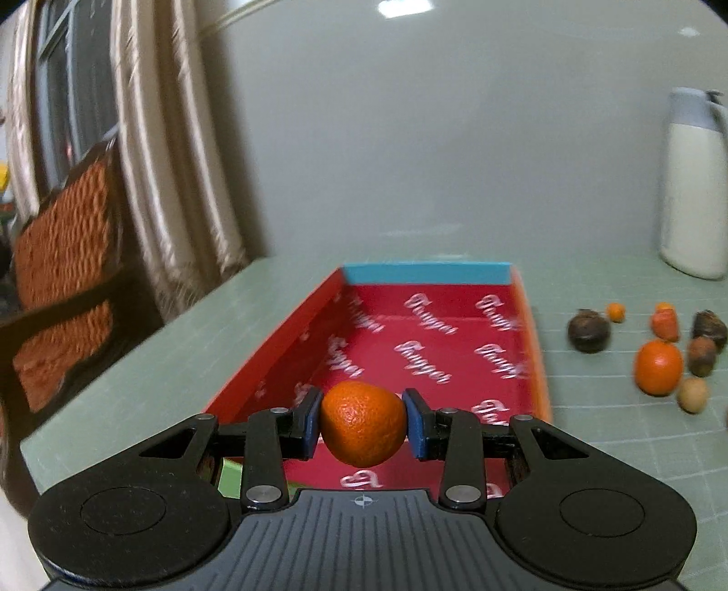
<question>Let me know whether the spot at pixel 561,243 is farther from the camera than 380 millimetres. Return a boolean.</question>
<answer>True</answer>
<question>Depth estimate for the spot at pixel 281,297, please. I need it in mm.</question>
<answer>Roughly 436 millimetres.</answer>
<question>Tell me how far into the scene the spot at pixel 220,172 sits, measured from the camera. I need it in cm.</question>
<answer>Roughly 56.9 centimetres.</answer>
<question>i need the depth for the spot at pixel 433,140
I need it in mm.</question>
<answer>Roughly 477 millimetres.</answer>
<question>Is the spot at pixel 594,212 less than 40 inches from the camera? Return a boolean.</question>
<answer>True</answer>
